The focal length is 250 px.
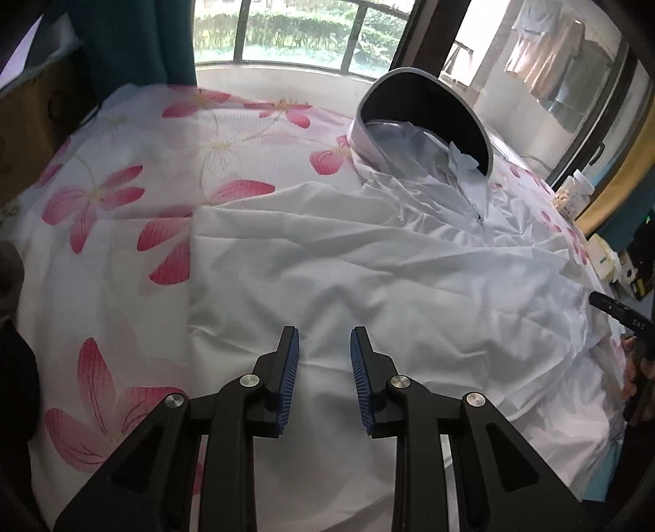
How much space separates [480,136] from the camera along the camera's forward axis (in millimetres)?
276

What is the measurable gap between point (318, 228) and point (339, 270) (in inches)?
1.29

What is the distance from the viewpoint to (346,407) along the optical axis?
106mm

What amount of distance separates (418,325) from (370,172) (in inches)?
5.36

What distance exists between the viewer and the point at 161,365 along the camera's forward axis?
0.328 feet

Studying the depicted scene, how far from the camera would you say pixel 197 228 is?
14.8cm

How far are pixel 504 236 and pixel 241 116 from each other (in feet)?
1.07

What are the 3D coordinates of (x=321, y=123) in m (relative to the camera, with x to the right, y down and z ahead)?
(-0.002, -0.182, 0.280)

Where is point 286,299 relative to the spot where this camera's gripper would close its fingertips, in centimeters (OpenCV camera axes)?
(-2.0, -1.9, 0.2)

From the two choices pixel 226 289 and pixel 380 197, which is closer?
pixel 226 289

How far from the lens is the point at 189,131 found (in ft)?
0.71

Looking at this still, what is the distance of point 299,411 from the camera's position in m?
0.10

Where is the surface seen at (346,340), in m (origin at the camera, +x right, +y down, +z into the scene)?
(0.012, 0.036, 0.126)

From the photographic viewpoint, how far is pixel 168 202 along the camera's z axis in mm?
158

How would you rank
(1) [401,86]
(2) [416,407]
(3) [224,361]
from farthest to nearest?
(1) [401,86] > (3) [224,361] > (2) [416,407]

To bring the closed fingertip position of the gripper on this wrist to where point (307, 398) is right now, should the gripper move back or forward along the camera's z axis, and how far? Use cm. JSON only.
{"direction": "back", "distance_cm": 2.6}

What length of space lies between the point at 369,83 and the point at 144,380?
191.9 cm

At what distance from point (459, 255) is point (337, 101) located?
5.772 feet

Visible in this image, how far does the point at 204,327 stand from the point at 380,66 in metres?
2.04

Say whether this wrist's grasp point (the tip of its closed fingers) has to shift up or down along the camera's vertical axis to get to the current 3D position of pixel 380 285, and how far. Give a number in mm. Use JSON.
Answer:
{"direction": "up", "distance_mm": 25}

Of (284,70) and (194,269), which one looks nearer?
(194,269)

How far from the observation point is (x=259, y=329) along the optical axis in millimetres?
121

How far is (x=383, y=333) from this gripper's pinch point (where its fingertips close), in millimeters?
33

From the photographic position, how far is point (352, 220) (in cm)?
17.0

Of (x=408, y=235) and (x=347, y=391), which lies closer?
(x=347, y=391)

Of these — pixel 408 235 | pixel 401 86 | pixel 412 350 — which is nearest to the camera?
pixel 412 350

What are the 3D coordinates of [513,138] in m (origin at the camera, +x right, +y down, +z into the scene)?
(1.703, -1.170, 1.570)
